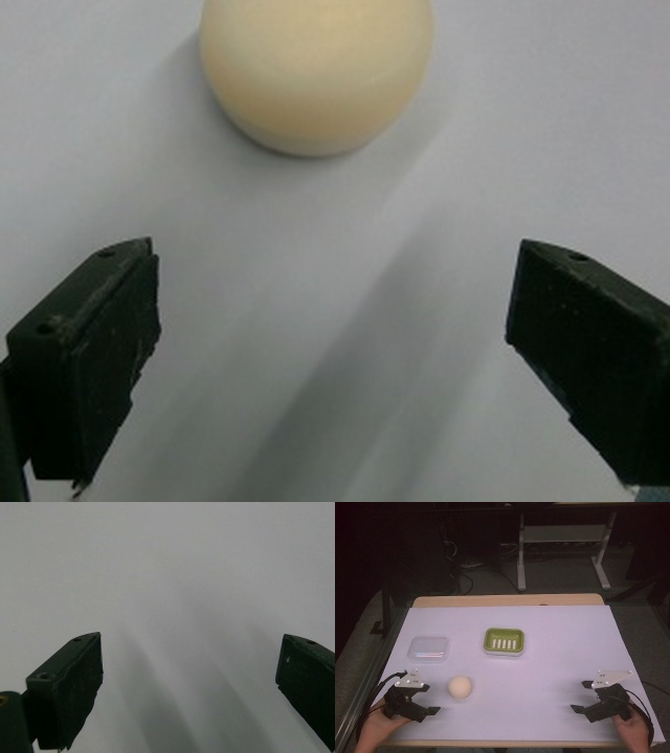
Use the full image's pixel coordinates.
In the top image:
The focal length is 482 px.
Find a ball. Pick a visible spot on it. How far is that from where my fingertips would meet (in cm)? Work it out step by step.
Where the fingertips would meet: at (332, 268), depth ≈ 11.4 cm
Ball: at (317, 56), depth ≈ 12.8 cm
Forward = object depth - fingertip depth = 12.8 - 11.4 = 1.4 cm
Right of the fingertips ≈ -0.3 cm
Down from the fingertips ≈ -5.6 cm
Straight-line distance = sqrt(forward^2 + right^2 + down^2) = sqrt(1.4^2 + (-0.3)^2 + (-5.6)^2) = 5.8 cm
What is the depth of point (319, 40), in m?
0.129
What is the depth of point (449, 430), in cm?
13.4
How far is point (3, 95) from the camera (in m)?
0.159
